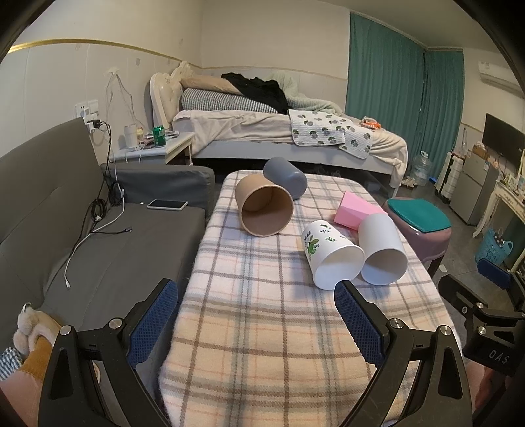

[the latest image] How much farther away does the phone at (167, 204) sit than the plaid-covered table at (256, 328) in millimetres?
561

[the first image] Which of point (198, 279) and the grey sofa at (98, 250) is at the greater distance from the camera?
grey sofa at (98, 250)

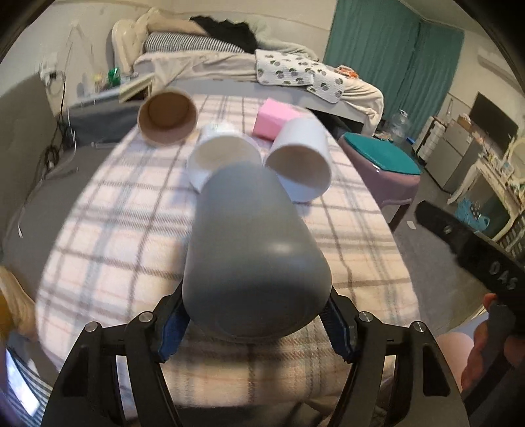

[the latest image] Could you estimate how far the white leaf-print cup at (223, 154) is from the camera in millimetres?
188

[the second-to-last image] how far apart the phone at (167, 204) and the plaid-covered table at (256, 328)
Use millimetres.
691

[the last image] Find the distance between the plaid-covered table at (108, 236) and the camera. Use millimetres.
157

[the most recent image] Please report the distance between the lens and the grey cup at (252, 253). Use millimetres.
72

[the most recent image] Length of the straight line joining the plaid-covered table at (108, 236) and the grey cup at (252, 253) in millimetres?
163

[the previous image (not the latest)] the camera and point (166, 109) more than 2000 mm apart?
no

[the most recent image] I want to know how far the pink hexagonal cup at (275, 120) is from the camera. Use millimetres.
265

